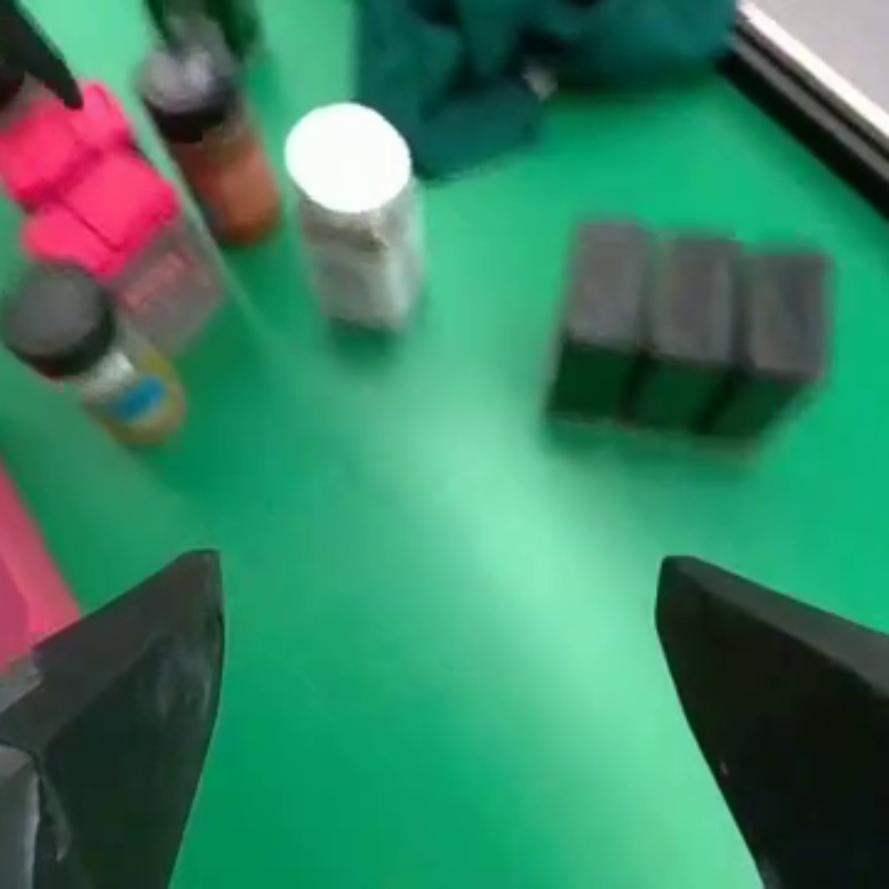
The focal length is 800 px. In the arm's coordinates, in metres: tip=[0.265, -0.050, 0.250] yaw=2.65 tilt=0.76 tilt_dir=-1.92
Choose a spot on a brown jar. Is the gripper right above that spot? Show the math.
Brown jar: pixel (188, 87)
Where the gripper would land: (478, 717)
Error right in the image ~ -0.108 m
Error up in the image ~ 0.248 m
Image right, in the arm's axes = (cos(yaw), sin(yaw)) = (cos(2.65), sin(2.65)) = (-0.882, 0.472)
Image up, in the arm's axes = (-sin(yaw), cos(yaw)) = (-0.472, -0.882)
Move = error right * image right + error up * image up = -0.108 * (-0.882, 0.472) + 0.248 * (-0.472, -0.882) = (-0.022, -0.270) m
New position = tip + move = (0.265, -0.050) + (-0.022, -0.270) = (0.243, -0.320) m
Distance to move = sqrt((-0.022)**2 + (-0.270)**2) = 0.271 m
Lined up (within 0.02 m)? 0.271 >= 0.02, so no
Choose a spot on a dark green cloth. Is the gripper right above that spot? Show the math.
Dark green cloth: pixel (450, 50)
Where the gripper would land: (478, 717)
Error right in the image ~ 0.003 m
Error up in the image ~ 0.333 m
Image right, in the arm's axes = (cos(yaw), sin(yaw)) = (cos(2.65), sin(2.65)) = (-0.882, 0.472)
Image up, in the arm's axes = (-sin(yaw), cos(yaw)) = (-0.472, -0.882)
Move = error right * image right + error up * image up = 0.003 * (-0.882, 0.472) + 0.333 * (-0.472, -0.882) = (-0.160, -0.292) m
New position = tip + move = (0.265, -0.050) + (-0.160, -0.292) = (0.105, -0.342) m
Distance to move = sqrt((-0.160)**2 + (-0.292)**2) = 0.333 m
Lined up (within 0.02 m)? 0.333 >= 0.02, so no
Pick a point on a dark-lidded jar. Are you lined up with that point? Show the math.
Dark-lidded jar: pixel (67, 334)
Where the gripper would land: (478, 717)
Error right in the image ~ -0.147 m
Error up in the image ~ 0.133 m
Image right, in the arm's axes = (cos(yaw), sin(yaw)) = (cos(2.65), sin(2.65)) = (-0.882, 0.472)
Image up, in the arm's axes = (-sin(yaw), cos(yaw)) = (-0.472, -0.882)
Move = error right * image right + error up * image up = -0.147 * (-0.882, 0.472) + 0.133 * (-0.472, -0.882) = (0.067, -0.187) m
New position = tip + move = (0.265, -0.050) + (0.067, -0.187) = (0.332, -0.237) m
Distance to move = sqrt(0.067**2 + (-0.187)**2) = 0.199 m
Lined up (within 0.02 m)? 0.199 >= 0.02, so no
